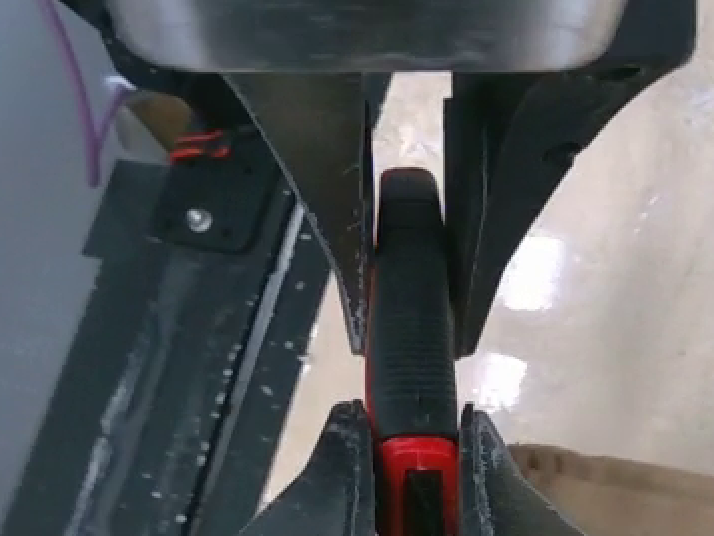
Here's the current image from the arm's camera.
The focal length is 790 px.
I need to know: is the surface at x=183, y=306 over 20 centimetres from the camera?
Answer: Yes
I need to know: is the surface at x=177, y=137 over 30 centimetres from the camera?
Answer: Yes
I need to know: is the surface at x=370, y=209 over 22 centimetres from the camera?
Answer: No
I need to know: is the surface at x=700, y=492 over 13 centimetres from the camera?
Answer: Yes
I need to know: is the surface at x=209, y=356 over 93 centimetres from the camera?
Answer: No
I need to know: is the surface at x=674, y=129 over 98 centimetres from the camera?
Answer: No
Can you tell how far the surface at x=492, y=123 is from the camera?
Answer: Its depth is about 15.0 centimetres.
